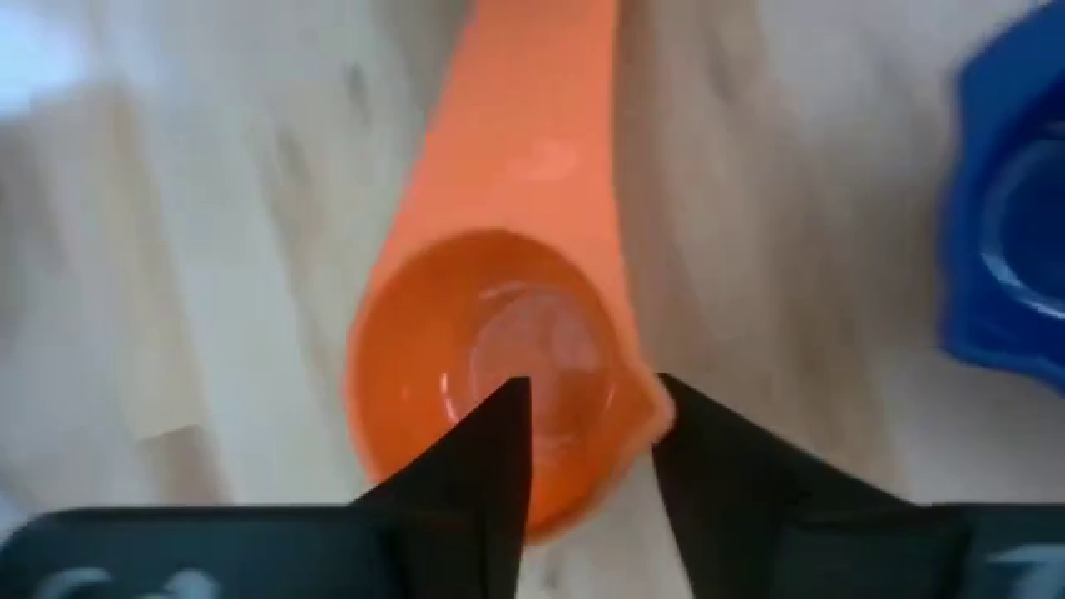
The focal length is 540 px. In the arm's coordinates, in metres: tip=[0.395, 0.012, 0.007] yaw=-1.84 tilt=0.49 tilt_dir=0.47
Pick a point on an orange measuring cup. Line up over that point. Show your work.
Orange measuring cup: at (496, 305)
Where the gripper would land: (587, 399)
Offset right in the picture ~ -0.019 m
Offset up in the picture ~ 0.020 m
Picture right, in the arm's axes = (cos(yaw), sin(yaw)) = (cos(-1.84), sin(-1.84)) = (-0.266, -0.964)
Picture up, in the arm's axes = (-sin(yaw), cos(yaw)) = (0.964, -0.266)
Move = offset right * picture right + offset up * picture up = -0.019 * (-0.266, -0.964) + 0.020 * (0.964, -0.266) = (0.024, 0.013) m
Target = tip + move = (0.395, 0.012) + (0.024, 0.013) = (0.419, 0.025) m
Distance to move = sqrt(0.024**2 + 0.013**2) = 0.027 m
Lined up before moving (within 0.02 m)? 0.027 >= 0.02, so no
